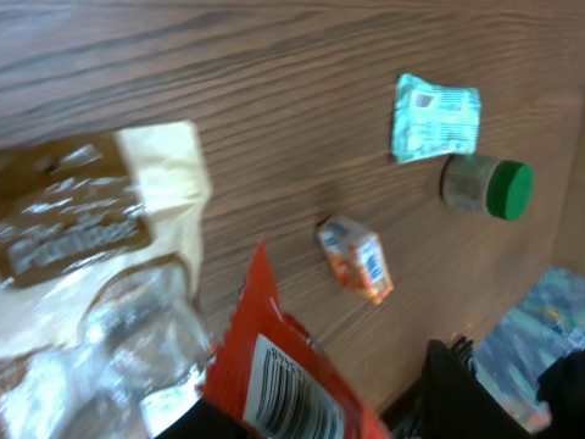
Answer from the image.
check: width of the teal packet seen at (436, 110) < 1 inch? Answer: no
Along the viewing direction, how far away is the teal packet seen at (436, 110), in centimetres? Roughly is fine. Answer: 40
